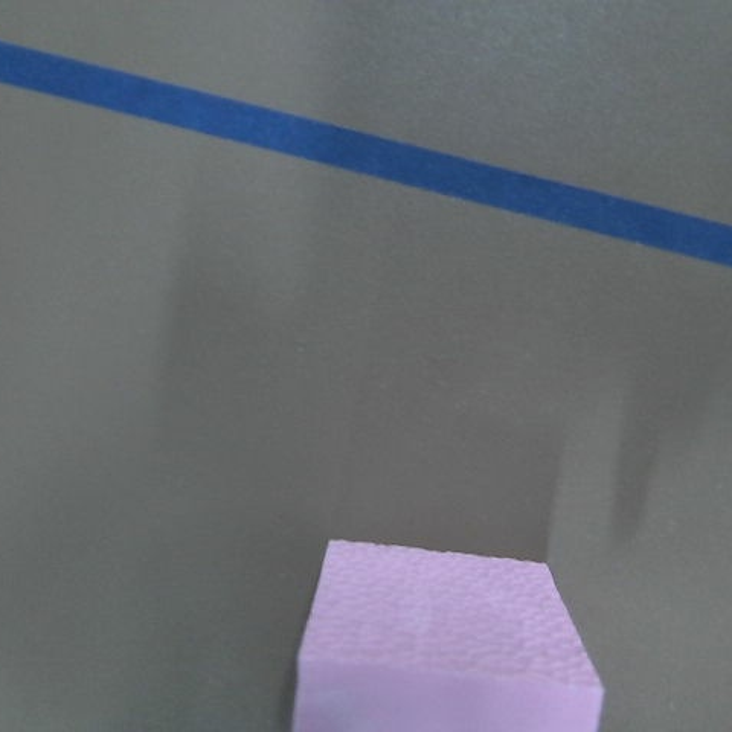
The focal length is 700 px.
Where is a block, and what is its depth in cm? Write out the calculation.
Position in the image: (424, 641)
Endpoints: (304, 636), (578, 636)
Size in pixels = 578 - 304 = 274 px
Physical size: about 5.8 cm
Depth = focal length * physical size / size in pixels = 700 * 5.8 / 274 = 14.8 cm
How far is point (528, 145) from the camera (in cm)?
18.1
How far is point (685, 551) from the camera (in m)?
0.20
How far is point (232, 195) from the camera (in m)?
0.18
